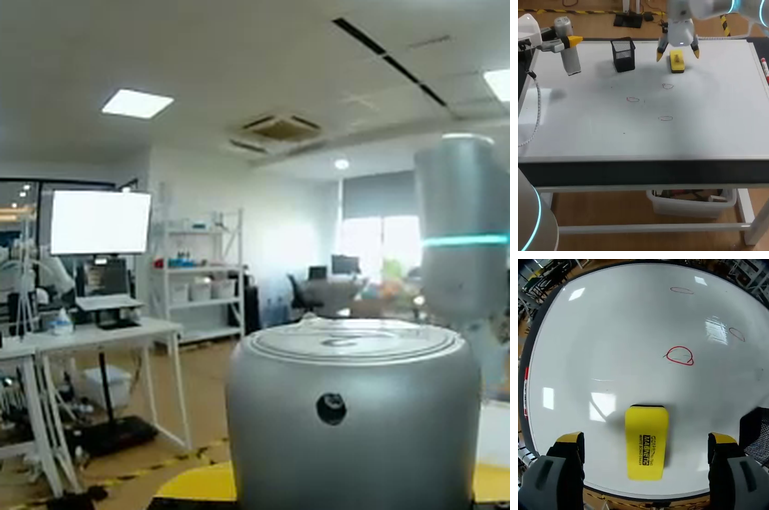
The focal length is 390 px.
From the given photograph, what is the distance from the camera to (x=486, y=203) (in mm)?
332

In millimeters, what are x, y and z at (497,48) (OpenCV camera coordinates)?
(1603, -1578, 2123)

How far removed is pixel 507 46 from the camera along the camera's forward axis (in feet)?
6.744

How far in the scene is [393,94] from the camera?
3.258 metres

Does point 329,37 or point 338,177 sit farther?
point 338,177

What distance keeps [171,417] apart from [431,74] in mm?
3329

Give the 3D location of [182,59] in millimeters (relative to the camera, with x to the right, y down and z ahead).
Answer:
(-659, -1532, 2792)

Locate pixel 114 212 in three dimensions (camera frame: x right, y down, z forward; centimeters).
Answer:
(-83.2, -26.0, 217.3)

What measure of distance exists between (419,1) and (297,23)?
79.6 centimetres

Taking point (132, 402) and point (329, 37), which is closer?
point (329, 37)

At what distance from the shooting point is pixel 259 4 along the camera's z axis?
2083 mm

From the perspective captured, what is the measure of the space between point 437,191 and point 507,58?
285.5cm

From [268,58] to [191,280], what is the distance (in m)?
2.964

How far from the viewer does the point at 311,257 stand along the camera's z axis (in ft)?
20.251

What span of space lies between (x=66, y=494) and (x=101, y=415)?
3.484 ft

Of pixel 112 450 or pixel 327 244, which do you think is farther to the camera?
pixel 327 244

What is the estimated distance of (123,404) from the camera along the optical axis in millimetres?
2659

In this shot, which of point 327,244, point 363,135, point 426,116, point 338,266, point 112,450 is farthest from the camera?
point 327,244

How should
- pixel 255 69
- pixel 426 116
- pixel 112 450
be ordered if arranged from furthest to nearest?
pixel 426 116
pixel 255 69
pixel 112 450

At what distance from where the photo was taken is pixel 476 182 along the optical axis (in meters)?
0.332

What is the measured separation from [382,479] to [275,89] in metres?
3.645

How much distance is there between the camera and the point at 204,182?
17.433ft

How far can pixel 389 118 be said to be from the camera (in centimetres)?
388.6
